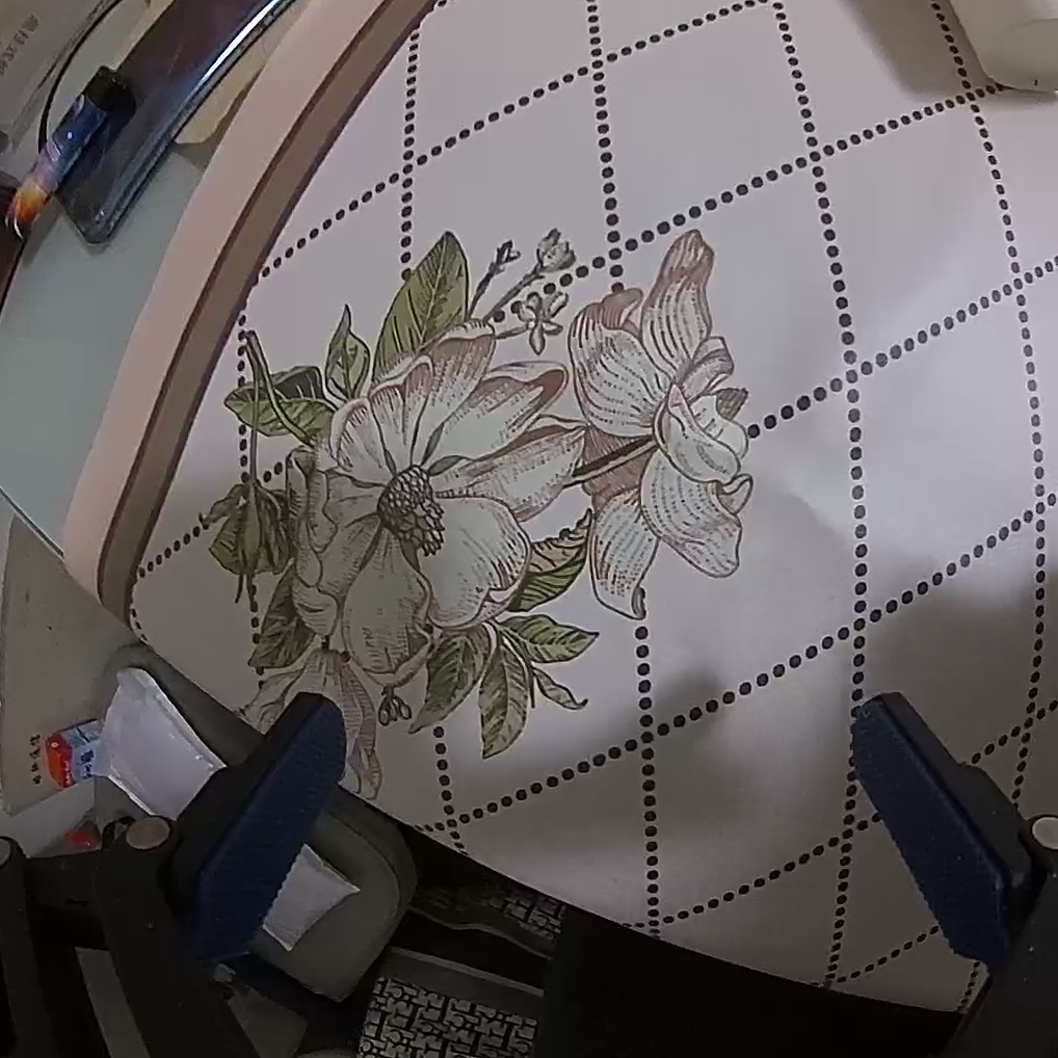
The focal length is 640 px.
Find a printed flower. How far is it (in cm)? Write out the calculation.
Location: (652, 367)
Opposite edges: (589, 431), (731, 417)
Span in the image = sqrt((731 - 589)**2 + (431 - 417)**2) = 143 px
Real span ~ 3.5 cm
Depth = focal length * real span / span in the image = 640 * 3.5 / 143 = 15.7 cm
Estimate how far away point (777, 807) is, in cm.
15.5
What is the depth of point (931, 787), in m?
0.080
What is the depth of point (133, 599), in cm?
17.4
